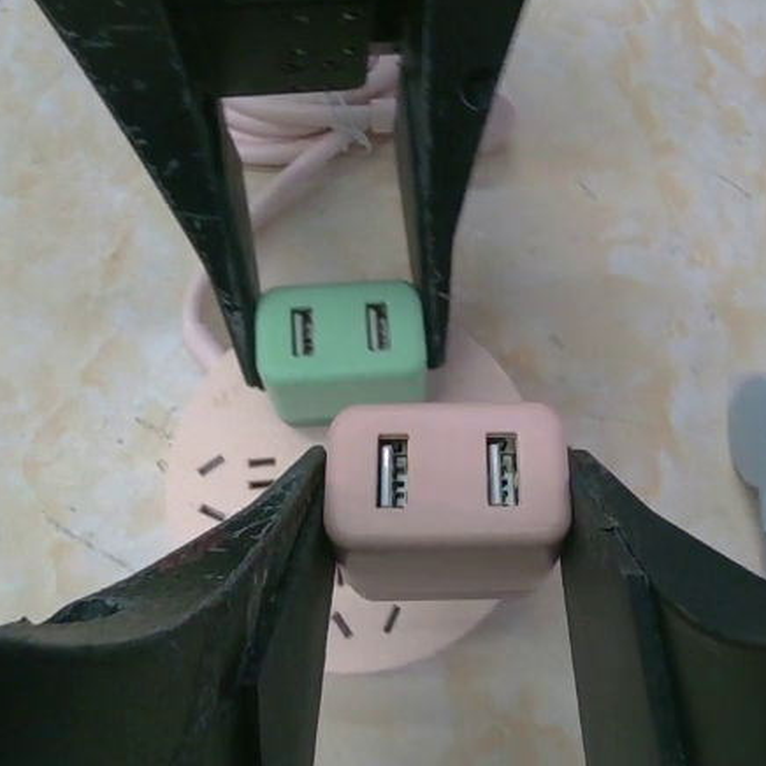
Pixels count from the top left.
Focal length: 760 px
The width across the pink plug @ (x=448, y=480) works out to 0.039 meters.
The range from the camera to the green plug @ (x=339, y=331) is 0.183 meters.
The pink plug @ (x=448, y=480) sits 0.123 meters from the camera.
